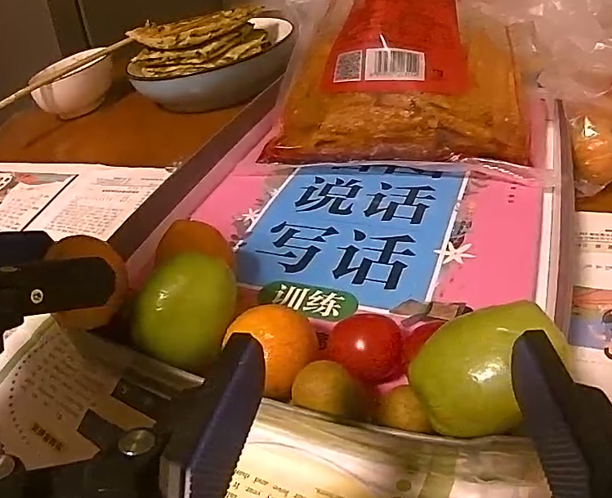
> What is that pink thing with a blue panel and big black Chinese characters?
It's a book.
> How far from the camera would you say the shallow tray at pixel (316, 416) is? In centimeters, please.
approx. 15.9 centimetres
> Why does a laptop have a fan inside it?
The fan moves air through the laptop to keep its parts from overheating.
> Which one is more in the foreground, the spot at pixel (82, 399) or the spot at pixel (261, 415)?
the spot at pixel (261, 415)
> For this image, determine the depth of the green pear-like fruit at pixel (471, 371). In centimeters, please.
approx. 13.3 centimetres
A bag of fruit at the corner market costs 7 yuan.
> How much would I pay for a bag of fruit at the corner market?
7 yuan
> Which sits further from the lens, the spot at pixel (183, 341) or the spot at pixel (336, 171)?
the spot at pixel (336, 171)
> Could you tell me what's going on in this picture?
A gripper reaches toward a tray holding colorful fruit, a Chinese book and a packaged food, with bowls and a stack of flatbreads on the table behind.
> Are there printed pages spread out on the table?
Yes, there are.
